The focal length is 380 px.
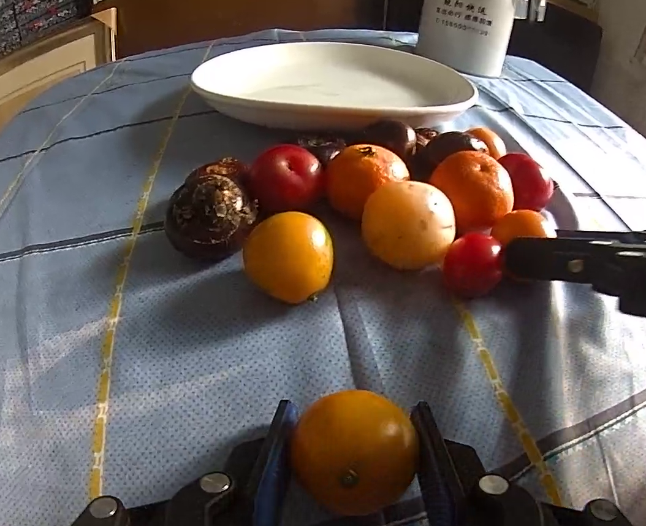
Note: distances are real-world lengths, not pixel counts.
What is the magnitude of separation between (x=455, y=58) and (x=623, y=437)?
54.0 cm

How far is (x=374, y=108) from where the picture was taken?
229 millimetres

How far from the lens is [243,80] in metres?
0.36

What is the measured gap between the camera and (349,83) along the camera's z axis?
0.37 m

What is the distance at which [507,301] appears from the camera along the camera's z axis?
166mm

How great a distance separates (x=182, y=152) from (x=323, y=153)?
0.12 meters

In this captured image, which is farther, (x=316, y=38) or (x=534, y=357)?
(x=316, y=38)

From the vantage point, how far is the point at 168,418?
121 millimetres

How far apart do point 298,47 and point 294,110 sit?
0.24 meters

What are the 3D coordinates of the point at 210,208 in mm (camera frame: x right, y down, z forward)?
(-50, -25, 161)

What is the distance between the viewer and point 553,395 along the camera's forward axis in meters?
0.13

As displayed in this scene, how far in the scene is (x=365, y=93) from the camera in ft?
1.13

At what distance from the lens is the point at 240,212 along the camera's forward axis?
0.565ft

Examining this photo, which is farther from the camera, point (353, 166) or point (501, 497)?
point (353, 166)

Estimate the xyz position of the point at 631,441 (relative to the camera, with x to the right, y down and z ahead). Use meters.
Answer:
(0.131, 0.071, 0.107)

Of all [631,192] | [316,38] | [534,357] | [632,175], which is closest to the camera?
[534,357]

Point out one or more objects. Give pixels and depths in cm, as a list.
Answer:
- small yellow-orange fruit [355,453]: 8.8 cm
- blue tablecloth [51,317]: 15.3 cm

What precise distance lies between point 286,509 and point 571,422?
4.53 inches
